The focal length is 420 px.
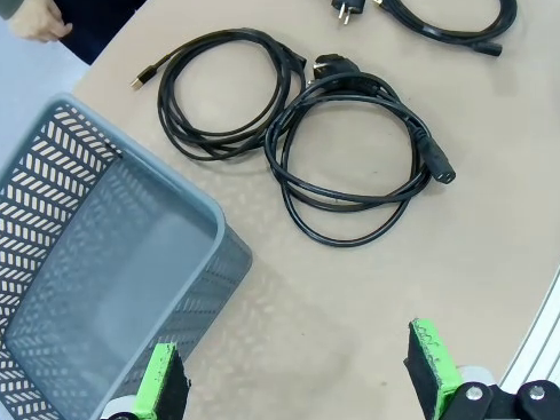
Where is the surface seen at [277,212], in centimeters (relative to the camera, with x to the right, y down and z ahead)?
(-0.2, 0.2, 39.8)

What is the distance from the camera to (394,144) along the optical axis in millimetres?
394

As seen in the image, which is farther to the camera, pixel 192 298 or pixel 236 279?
pixel 236 279

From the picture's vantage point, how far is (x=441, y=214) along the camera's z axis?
1.213 feet

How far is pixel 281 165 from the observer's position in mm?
404

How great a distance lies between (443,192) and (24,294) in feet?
1.566

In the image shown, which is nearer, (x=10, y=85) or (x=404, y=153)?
(x=404, y=153)

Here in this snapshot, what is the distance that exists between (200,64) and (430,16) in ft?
0.898

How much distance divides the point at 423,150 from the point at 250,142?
0.550 feet

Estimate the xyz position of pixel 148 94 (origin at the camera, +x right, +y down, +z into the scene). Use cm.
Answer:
(-15.6, -13.7, 46.2)

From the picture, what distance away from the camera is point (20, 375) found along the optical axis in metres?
0.385

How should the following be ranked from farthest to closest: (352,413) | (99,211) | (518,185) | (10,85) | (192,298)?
(10,85) → (99,211) → (518,185) → (352,413) → (192,298)

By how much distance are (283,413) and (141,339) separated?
0.159 m

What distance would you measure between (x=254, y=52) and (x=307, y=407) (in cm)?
37.9

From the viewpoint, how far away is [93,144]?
1.297ft

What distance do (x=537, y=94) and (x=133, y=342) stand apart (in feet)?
1.652

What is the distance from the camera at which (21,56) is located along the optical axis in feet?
5.320

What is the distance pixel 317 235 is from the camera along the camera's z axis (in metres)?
0.379

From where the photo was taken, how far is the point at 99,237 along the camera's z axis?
424mm

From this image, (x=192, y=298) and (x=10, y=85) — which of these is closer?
(x=192, y=298)

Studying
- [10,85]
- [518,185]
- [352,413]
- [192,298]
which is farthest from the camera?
[10,85]

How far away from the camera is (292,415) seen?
34.8cm

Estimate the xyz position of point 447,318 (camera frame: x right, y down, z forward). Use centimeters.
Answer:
(15.1, 9.9, 34.6)
